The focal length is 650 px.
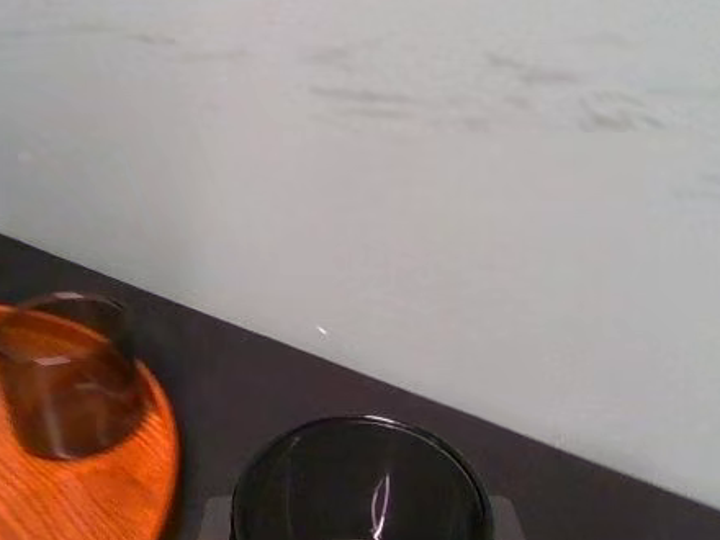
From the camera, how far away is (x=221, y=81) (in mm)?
403

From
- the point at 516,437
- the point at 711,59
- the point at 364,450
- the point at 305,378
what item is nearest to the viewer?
the point at 364,450

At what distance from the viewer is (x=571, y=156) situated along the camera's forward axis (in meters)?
0.312

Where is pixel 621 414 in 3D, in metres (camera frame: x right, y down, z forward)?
(0.138, 0.077, 0.340)

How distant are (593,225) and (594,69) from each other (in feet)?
0.232

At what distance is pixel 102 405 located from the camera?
1.022 ft

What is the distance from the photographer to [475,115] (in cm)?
33.0

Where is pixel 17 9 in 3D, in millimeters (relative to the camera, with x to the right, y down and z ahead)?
(-253, -192, 480)

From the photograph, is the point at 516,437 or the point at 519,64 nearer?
the point at 519,64

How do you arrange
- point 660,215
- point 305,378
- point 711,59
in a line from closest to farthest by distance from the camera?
point 711,59 → point 660,215 → point 305,378

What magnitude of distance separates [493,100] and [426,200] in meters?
0.064

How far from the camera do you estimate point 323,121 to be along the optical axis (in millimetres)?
375

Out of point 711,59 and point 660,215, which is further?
point 660,215

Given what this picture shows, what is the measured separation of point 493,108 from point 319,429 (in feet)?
0.650

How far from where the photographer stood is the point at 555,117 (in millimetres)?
310

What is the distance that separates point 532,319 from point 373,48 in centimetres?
16.6

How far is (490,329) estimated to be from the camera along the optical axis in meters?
0.364

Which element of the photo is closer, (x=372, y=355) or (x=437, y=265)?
(x=437, y=265)

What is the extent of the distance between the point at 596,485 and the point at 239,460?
7.31 inches

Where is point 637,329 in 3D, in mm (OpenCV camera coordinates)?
(137, 30, 322)

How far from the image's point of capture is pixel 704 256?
0.297 m

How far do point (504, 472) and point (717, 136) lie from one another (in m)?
0.185

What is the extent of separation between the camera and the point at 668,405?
1.068ft
